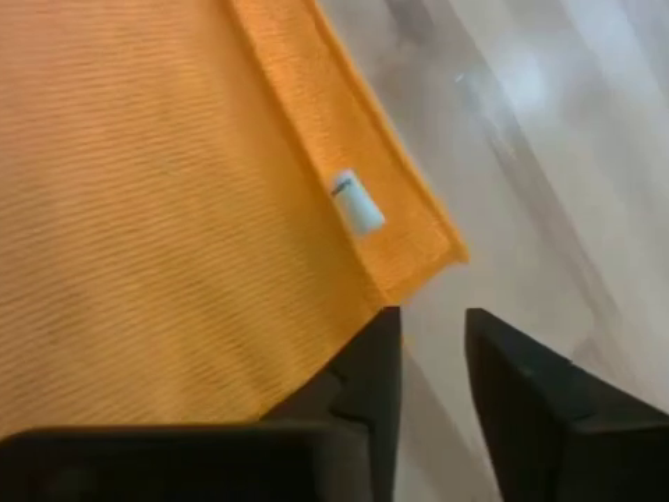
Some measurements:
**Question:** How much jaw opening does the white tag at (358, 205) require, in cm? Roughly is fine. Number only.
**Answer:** 1

